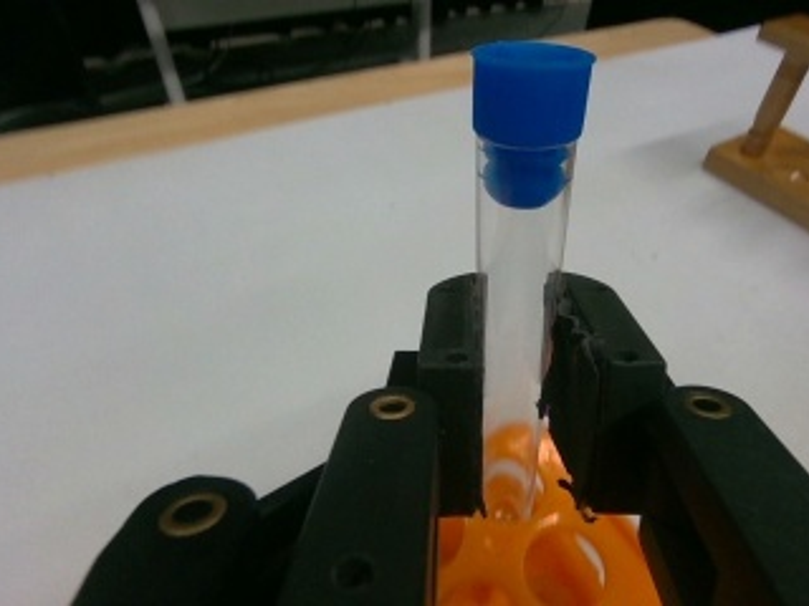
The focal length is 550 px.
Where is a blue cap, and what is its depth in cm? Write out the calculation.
Location: (529, 74)
Endpoints: (473, 89), (586, 100)
Span in pixels = sqrt((586 - 473)^2 + (100 - 89)^2) = 114 px
Physical span ≈ 1.3 cm
Distance = focal length * physical span / span in pixels = 550 * 1.3 / 114 = 6.3 cm
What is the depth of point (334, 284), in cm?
24.7
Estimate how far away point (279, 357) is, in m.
0.216
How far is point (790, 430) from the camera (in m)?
0.207
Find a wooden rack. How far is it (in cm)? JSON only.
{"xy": [787, 170], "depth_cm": 31.3}
